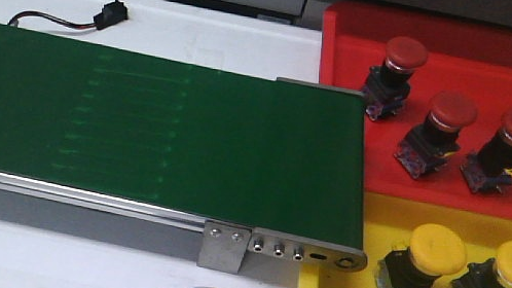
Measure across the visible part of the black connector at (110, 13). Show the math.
True span ≈ 3.9 cm
Opposite edges: (94, 21), (126, 7)
Span in pixels = √((126 - 94)² + (21 - 7)²) = 35 px
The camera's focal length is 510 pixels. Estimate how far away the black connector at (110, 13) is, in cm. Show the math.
Distance from the camera = focal length × true span / span in pixels = 510 × 3.9 / 35 = 56.8 cm
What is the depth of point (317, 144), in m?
0.396
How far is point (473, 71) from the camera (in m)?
0.559
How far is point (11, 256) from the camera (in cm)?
40.1
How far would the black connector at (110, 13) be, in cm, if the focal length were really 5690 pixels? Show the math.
Distance from the camera = focal length × true span / span in pixels = 5690 × 3.9 / 35 = 634.0 cm
